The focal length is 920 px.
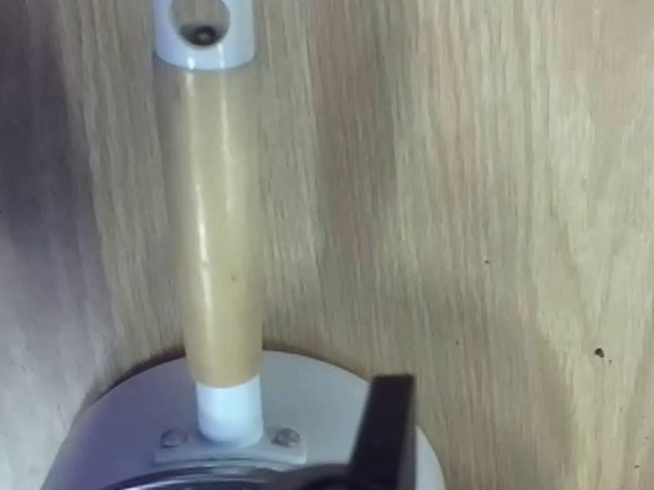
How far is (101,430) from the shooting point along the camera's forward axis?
0.34 meters

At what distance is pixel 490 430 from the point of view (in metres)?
0.38

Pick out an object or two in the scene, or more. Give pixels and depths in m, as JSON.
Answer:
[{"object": "pot", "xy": [118, 425], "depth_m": 0.336}]

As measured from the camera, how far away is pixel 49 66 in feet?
1.10

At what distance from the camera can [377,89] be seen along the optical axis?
33.1 centimetres

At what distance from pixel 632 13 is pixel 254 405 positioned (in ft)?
0.61

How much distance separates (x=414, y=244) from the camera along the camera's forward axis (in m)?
0.35

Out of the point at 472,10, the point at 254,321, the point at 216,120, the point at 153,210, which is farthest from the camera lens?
the point at 153,210

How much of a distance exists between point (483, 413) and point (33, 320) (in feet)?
0.59

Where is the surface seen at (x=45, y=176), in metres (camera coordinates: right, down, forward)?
(-0.097, -0.023, 0.350)

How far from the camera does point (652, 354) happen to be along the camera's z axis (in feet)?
1.20

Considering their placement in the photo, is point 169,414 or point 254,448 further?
point 169,414

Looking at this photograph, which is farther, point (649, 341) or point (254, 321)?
point (649, 341)

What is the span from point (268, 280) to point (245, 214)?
0.11 m

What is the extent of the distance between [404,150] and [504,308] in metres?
0.08

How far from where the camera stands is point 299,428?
313 mm

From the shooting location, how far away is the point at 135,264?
362 millimetres

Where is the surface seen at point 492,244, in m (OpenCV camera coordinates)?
(0.063, 0.000, 0.350)
